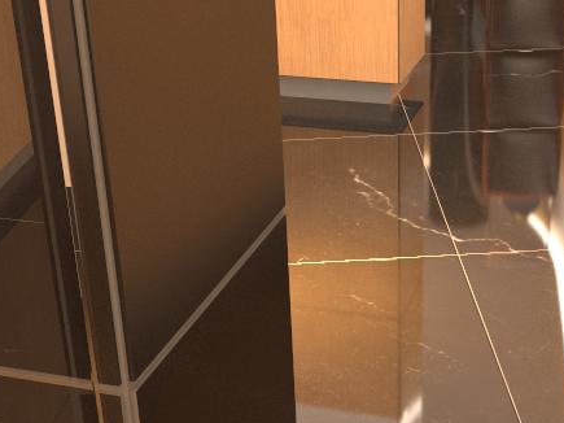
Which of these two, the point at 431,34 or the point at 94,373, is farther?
the point at 431,34

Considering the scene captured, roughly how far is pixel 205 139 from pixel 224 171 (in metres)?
0.06

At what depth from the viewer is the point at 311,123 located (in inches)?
171

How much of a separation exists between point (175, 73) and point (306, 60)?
138 inches

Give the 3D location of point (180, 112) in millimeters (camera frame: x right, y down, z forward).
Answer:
(-90, -89, 1040)

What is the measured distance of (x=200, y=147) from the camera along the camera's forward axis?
109 cm

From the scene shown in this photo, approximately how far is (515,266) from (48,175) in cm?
247

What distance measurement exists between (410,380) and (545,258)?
2.47 ft

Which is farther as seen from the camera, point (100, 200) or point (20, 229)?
point (100, 200)

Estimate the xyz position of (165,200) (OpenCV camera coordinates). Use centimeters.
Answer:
(-10, -1, 103)

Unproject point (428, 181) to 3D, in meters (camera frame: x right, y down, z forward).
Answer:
(0.49, -0.10, 3.79)

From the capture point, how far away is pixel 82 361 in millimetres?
959

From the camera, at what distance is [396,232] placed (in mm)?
3437

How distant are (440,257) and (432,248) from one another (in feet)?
0.20

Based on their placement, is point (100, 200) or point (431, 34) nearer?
point (100, 200)

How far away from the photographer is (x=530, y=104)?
175 inches

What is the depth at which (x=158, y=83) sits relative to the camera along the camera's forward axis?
3.26ft

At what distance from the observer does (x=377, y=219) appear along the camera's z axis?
3.53 meters

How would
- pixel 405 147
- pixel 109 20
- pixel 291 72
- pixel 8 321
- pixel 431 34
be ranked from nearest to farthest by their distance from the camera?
pixel 8 321 → pixel 109 20 → pixel 405 147 → pixel 291 72 → pixel 431 34

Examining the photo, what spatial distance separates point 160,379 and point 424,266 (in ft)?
7.33

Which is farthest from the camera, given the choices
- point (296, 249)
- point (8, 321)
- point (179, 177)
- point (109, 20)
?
point (296, 249)

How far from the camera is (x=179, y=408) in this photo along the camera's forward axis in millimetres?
1103

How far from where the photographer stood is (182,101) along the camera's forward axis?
1.04m
